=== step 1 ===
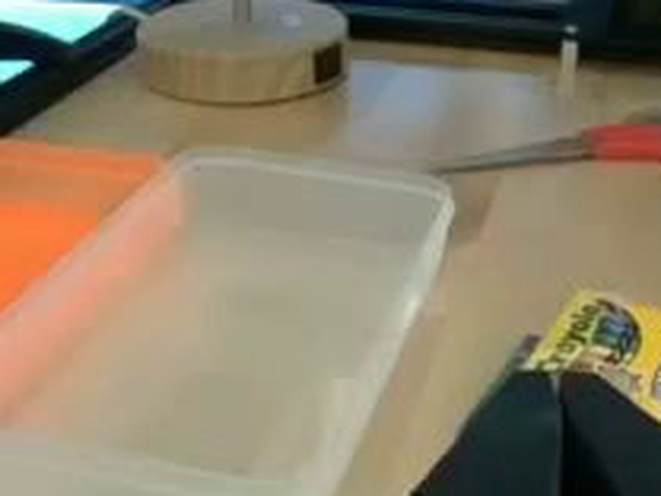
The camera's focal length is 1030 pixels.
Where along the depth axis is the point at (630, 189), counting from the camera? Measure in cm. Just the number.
54.5

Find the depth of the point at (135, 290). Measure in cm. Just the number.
45.4

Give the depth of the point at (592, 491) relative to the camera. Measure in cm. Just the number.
8.1

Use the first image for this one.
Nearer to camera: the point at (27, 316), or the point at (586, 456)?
point at (586, 456)

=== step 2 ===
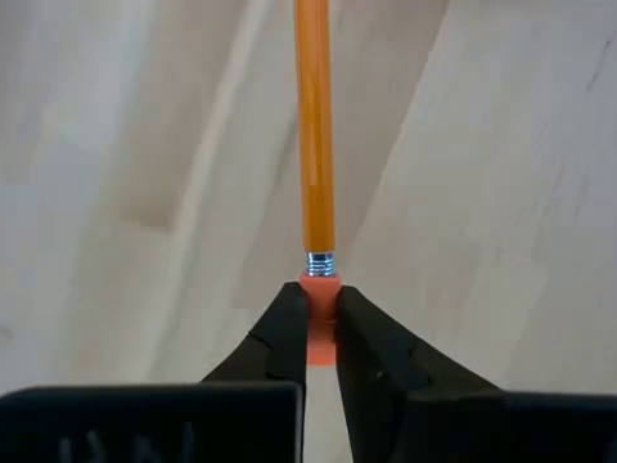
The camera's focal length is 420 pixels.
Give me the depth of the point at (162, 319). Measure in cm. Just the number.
22.8

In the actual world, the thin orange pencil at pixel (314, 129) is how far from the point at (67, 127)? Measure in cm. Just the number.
18.8

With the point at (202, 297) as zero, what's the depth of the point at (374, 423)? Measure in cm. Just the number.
-15.6

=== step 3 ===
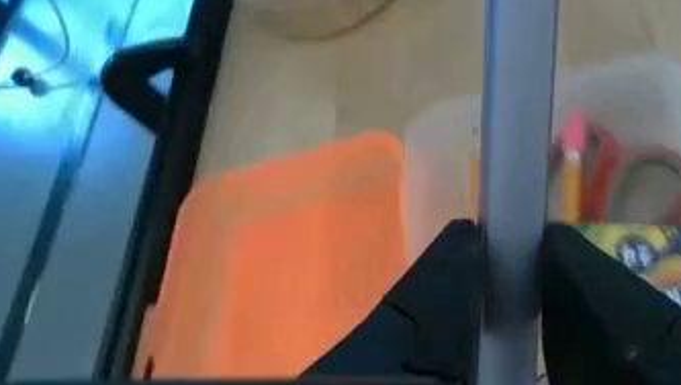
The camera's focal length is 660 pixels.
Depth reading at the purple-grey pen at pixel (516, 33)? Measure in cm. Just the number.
9.6

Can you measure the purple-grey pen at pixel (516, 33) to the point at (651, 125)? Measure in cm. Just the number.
23.0

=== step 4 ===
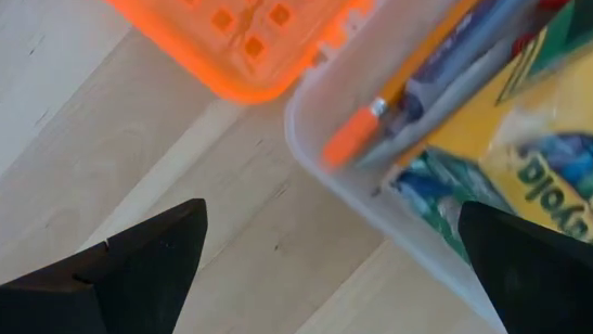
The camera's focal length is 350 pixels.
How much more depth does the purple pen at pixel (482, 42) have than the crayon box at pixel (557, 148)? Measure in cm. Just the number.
2.4

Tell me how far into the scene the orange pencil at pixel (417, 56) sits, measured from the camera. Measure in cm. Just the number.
13.4

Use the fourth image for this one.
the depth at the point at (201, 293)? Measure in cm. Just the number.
15.3

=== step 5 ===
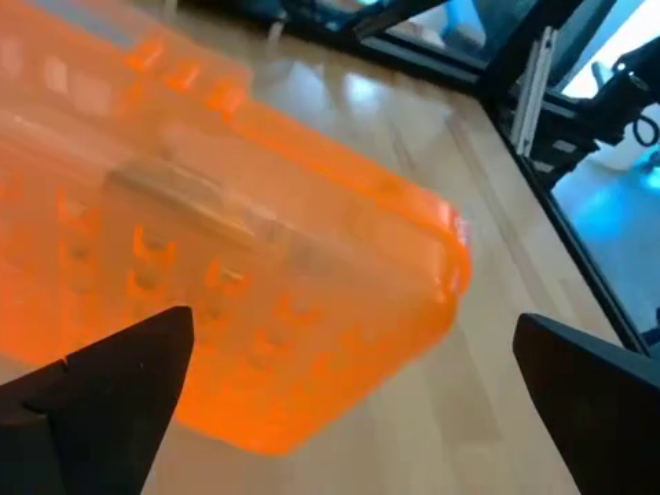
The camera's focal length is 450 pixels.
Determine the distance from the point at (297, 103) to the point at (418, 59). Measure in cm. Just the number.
22.8

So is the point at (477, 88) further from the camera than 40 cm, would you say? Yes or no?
yes

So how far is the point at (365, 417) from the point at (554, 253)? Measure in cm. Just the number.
30.2

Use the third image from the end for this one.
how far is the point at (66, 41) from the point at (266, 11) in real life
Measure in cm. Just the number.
227.9

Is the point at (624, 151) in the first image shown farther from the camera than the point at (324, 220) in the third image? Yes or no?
yes

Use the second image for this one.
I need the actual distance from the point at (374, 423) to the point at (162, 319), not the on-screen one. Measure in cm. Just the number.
18.5

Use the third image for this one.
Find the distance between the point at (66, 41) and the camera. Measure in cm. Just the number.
249.6

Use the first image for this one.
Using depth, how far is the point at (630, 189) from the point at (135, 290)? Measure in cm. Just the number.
26.6

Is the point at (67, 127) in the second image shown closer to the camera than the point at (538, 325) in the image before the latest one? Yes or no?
no

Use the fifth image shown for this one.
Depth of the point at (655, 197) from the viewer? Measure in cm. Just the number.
322.8

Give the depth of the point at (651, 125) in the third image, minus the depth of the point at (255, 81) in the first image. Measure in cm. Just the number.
-36.6

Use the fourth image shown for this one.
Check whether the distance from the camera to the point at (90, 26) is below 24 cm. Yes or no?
yes

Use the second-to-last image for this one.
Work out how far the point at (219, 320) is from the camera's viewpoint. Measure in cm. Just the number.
15.3

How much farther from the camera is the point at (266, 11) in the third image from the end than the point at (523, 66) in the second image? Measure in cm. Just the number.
24.6

